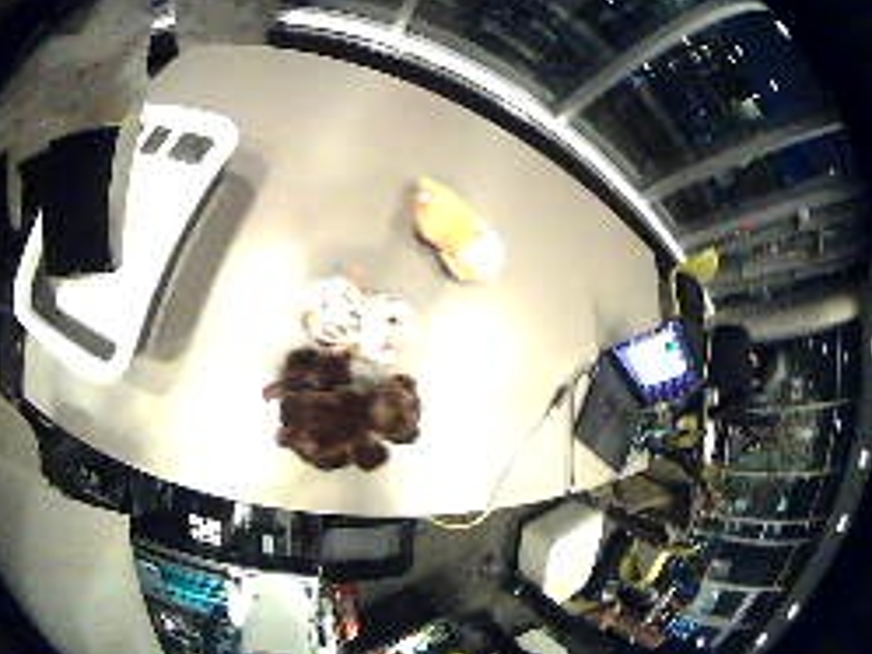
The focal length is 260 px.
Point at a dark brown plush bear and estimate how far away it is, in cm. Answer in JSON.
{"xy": [337, 421], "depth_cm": 30.4}
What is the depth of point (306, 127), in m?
0.41
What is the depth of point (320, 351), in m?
0.38
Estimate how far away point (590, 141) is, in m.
1.59
